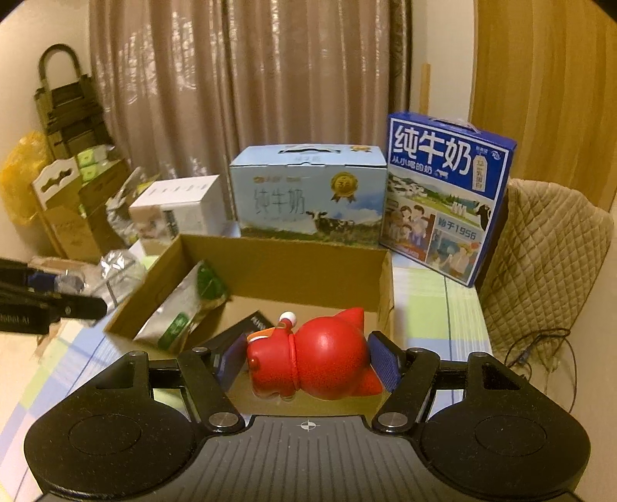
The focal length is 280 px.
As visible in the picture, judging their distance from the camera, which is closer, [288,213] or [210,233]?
[288,213]

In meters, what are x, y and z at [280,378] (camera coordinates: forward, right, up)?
(0.121, -0.012, -0.049)

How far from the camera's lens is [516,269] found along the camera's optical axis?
539 mm

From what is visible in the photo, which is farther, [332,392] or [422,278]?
[422,278]

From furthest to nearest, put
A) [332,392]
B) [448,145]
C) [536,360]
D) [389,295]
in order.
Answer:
[536,360]
[448,145]
[389,295]
[332,392]

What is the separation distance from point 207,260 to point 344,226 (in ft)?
0.831

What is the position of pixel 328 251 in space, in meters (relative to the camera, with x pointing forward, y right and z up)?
(0.407, 0.029, 0.023)

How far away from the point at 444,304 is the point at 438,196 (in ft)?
0.632

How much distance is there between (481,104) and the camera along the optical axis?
1.378 feet

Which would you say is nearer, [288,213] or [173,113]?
[288,213]

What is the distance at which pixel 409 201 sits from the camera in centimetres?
51.2

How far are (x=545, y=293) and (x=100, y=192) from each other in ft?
5.370

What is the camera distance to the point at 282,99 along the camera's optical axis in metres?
1.217

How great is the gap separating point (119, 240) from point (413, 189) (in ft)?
4.164

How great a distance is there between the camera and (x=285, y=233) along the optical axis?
1.818ft

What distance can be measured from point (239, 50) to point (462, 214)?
49.61 inches

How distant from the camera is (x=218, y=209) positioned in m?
0.628

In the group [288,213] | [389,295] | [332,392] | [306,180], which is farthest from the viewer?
[288,213]

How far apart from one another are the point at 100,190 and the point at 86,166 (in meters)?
0.301

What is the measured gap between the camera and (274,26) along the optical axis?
96.9 cm

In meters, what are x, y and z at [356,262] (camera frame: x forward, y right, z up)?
(0.410, 0.069, 0.007)

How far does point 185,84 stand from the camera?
1.207 metres

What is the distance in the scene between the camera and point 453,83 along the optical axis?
50.2 cm
